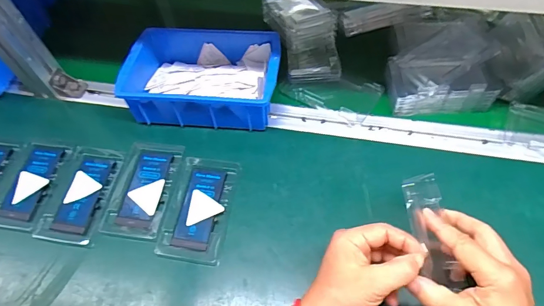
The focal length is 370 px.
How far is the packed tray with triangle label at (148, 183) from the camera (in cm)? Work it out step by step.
Endpoints: (159, 143), (126, 237)
Actual size ≈ 12.4 cm
Size in the image = √((159 − 126)² + (237 − 143)²) = 100 px
Depth = focal length × actual size / size in the image = 370 × 12.4 / 100 = 45.9 cm
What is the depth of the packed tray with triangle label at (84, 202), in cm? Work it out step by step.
Endpoints: (102, 148), (59, 242)
Actual size ≈ 12.9 cm
Size in the image = √((102 − 59)² + (242 − 148)²) = 103 px
Depth = focal length × actual size / size in the image = 370 × 12.9 / 103 = 46.3 cm
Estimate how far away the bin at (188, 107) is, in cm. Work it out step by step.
Endpoints: (119, 71), (277, 82)
Actual size ≈ 22.2 cm
Size in the image = √((277 − 119)² + (82 − 71)²) = 158 px
Depth = focal length × actual size / size in the image = 370 × 22.2 / 158 = 52.0 cm
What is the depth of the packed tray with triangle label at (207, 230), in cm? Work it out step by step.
Endpoints: (210, 159), (185, 261)
Actual size ≈ 12.5 cm
Size in the image = √((210 − 185)² + (261 − 159)²) = 105 px
Depth = focal length × actual size / size in the image = 370 × 12.5 / 105 = 44.0 cm
